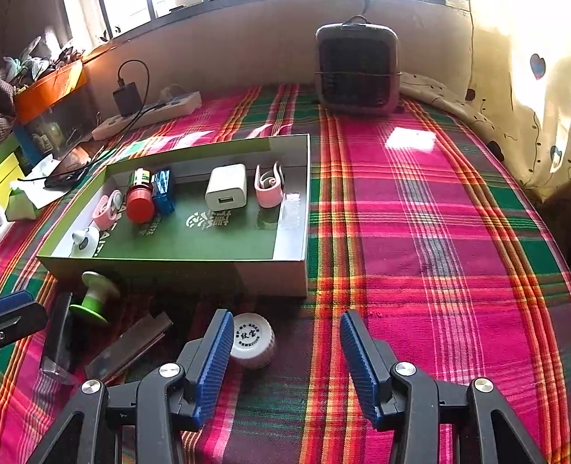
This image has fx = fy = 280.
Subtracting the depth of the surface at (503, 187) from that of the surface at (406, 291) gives -61 millimeters.
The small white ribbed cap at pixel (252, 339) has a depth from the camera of 129 millimeters.
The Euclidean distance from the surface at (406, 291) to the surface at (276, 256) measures 90 millimeters.
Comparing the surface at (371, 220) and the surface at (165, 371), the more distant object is the surface at (371, 220).
